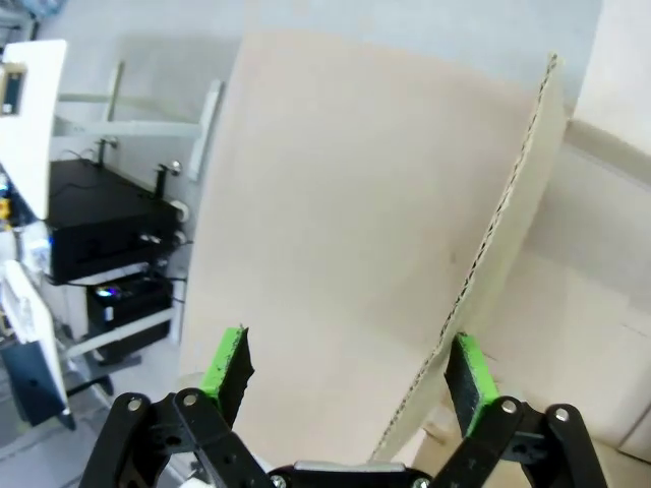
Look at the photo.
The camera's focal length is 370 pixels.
* **the spot at pixel (631, 115) depth estimate:** 0.22 metres
* **greater camera distance (the spot at pixel (214, 58), the spot at pixel (100, 14)):** the spot at pixel (100, 14)
* **range to the spot at pixel (156, 58):** 1.64 metres
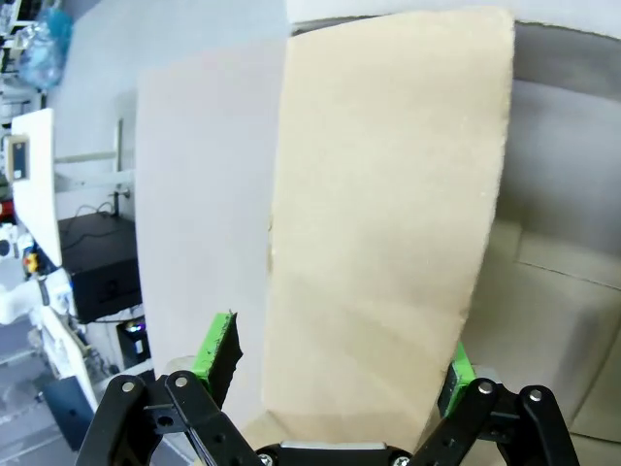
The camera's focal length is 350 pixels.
* **the spot at pixel (133, 349) depth estimate:** 1.60 metres
* **greater camera distance (the spot at pixel (381, 178), the spot at pixel (588, 261)):** the spot at pixel (588, 261)
* **range to the spot at pixel (585, 348):** 0.19 metres
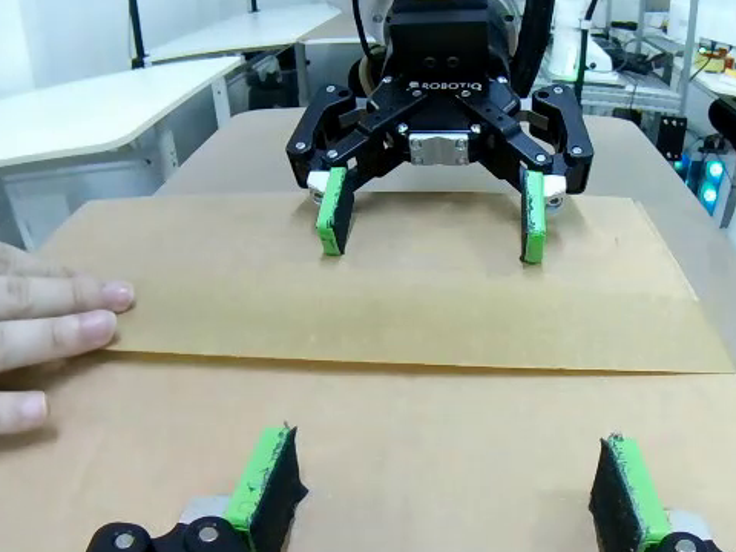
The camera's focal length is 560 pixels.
* **the spot at pixel (465, 410) depth estimate:** 0.17 metres
* **greater camera distance (the spot at pixel (88, 11), the spot at pixel (604, 32)):** the spot at pixel (604, 32)
* **range to the spot at pixel (370, 511):** 0.14 metres
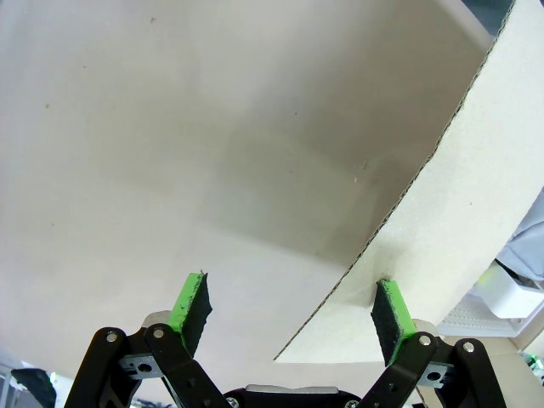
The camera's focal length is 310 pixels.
* **the spot at pixel (484, 199) depth estimate:** 0.13 metres
* **greater camera distance (the spot at pixel (196, 281), the spot at pixel (332, 136)):** the spot at pixel (332, 136)
* **range to the spot at pixel (169, 316):** 0.11 metres
